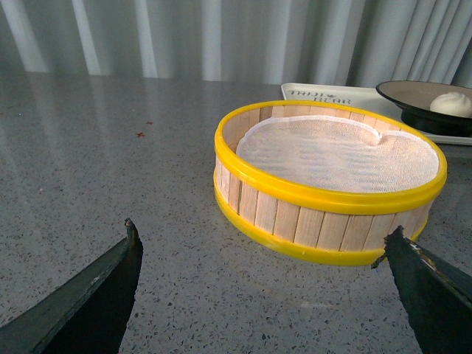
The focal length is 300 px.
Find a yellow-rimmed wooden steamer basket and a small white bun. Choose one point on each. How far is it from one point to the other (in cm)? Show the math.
Yellow-rimmed wooden steamer basket: at (307, 223), depth ≈ 21.8 cm
Small white bun: at (453, 103), depth ≈ 45.8 cm
Offset in the image plane ≈ 32.7 cm
Depth offset = 45.8 - 21.8 = 24.0 cm
Distance = √(offset in the image plane² + depth offset²) = √(32.7² + 24.0²) = 40.6 cm
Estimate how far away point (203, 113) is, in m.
0.527
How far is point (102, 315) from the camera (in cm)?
7.4
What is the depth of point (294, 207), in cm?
21.5
